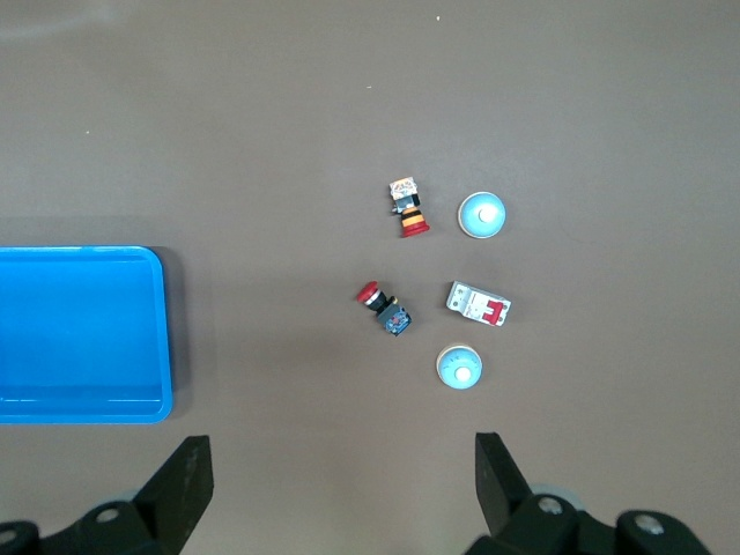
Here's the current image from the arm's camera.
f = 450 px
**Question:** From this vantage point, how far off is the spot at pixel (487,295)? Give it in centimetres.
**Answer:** 58.0 cm or so.

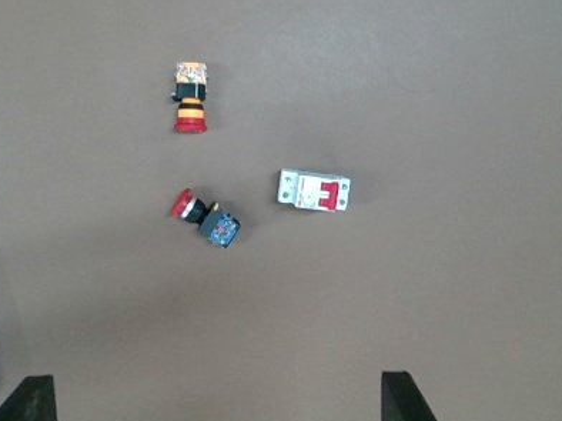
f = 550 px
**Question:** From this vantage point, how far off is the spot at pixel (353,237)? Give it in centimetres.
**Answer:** 67.6 cm or so.

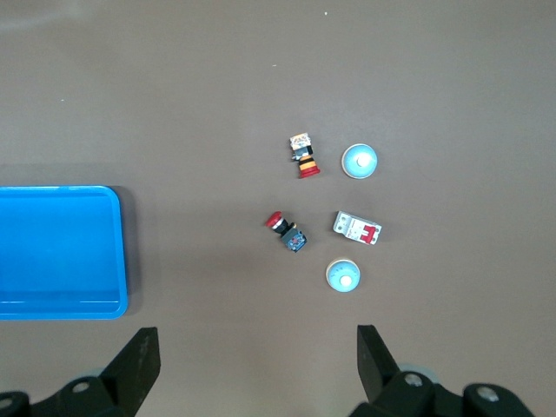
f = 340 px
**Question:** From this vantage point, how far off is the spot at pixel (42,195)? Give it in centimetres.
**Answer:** 64.2 cm or so.

